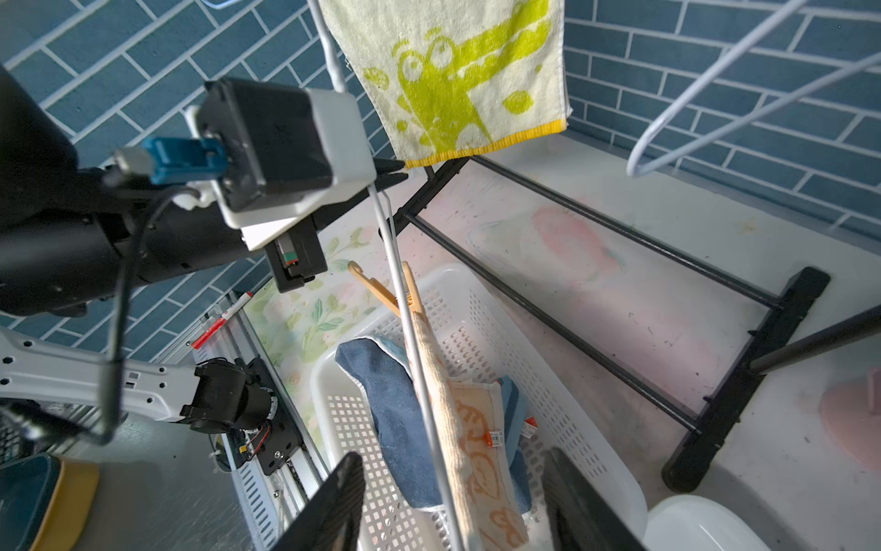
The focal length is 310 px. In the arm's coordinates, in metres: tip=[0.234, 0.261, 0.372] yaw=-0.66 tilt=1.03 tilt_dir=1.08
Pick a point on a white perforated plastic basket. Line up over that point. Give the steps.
White perforated plastic basket: pixel (487, 351)
Going straight down, the gripper lands at: (520, 481)
Error right in the picture ≈ -0.030 m
Error up in the picture ≈ 0.160 m
Picture right, in the arm's axes = (cos(yaw), sin(yaw)) = (cos(-0.66), sin(-0.66)) = (0.790, -0.613)
Picture up, in the arm's axes = (-sin(yaw), cos(yaw)) = (0.613, 0.790)
Move = error right * picture right + error up * picture up = -0.030 * (0.790, -0.613) + 0.160 * (0.613, 0.790) = (0.074, 0.145) m
Target = tip + move = (0.234, 0.261) + (0.074, 0.145) = (0.308, 0.406) m
Distance to move = sqrt(0.074^2 + 0.145^2) = 0.163 m
Lined up before moving (within 0.02 m)? 0.163 >= 0.02, so no
